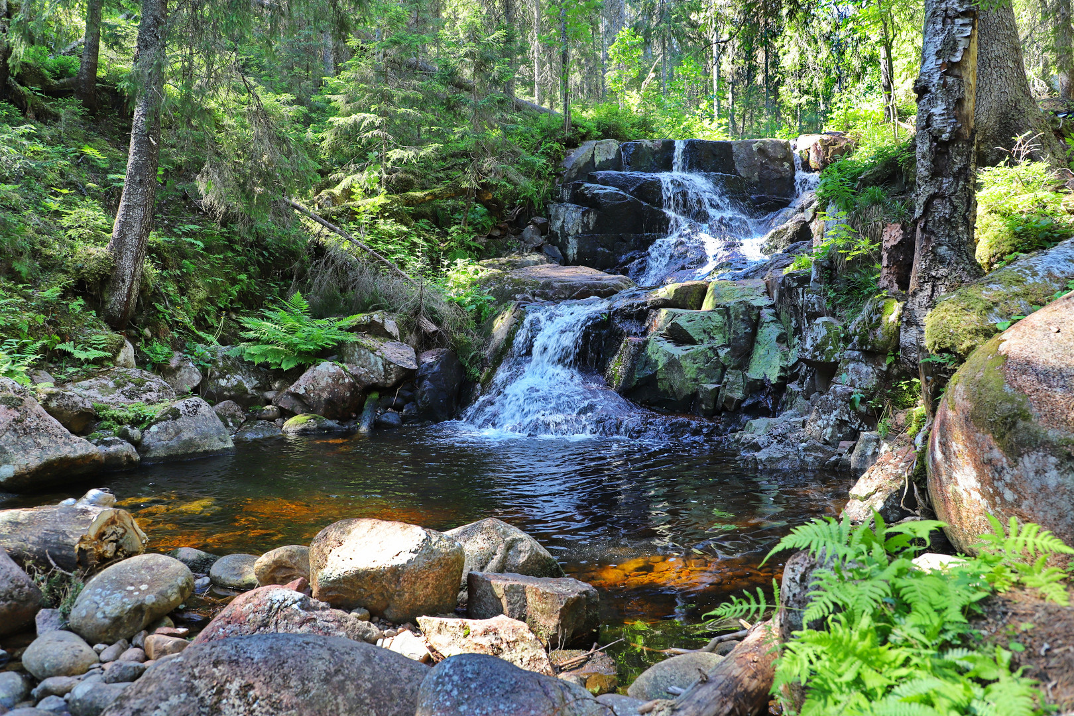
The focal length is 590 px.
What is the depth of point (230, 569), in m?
4.547
